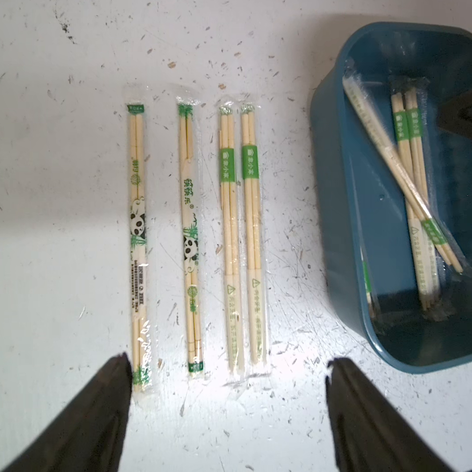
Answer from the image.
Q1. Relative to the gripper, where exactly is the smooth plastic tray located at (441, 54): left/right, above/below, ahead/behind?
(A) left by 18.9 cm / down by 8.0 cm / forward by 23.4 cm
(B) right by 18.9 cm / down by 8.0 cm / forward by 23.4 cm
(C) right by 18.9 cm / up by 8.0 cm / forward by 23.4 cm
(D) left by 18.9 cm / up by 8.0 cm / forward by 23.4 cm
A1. (C)

